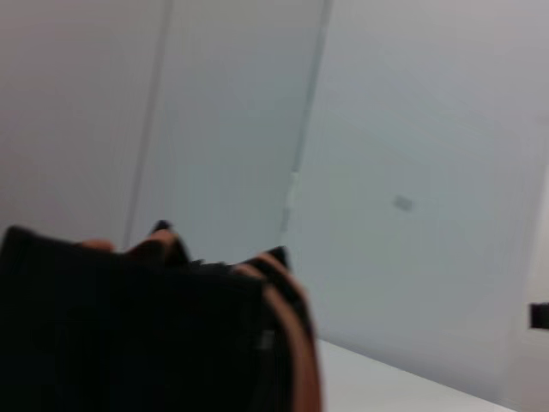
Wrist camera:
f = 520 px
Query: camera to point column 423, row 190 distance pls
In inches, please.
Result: Roughly 34.2 in.
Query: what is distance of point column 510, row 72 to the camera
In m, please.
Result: Maybe 0.826 m.
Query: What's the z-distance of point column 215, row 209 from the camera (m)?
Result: Approximately 0.749 m.
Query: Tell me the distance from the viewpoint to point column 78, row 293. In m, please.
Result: 0.251 m or so.
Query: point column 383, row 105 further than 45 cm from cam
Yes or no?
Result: yes
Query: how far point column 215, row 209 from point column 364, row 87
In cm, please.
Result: 36.5 cm
